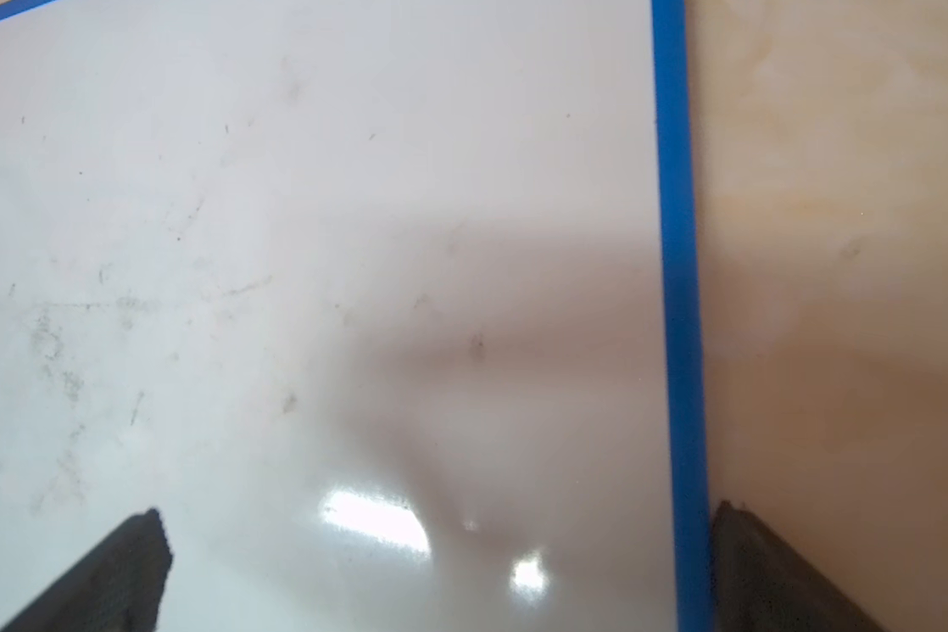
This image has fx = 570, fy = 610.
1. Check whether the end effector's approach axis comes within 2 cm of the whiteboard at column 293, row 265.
nope
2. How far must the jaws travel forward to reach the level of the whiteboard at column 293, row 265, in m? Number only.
0.066
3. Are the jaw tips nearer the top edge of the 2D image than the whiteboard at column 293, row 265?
nope
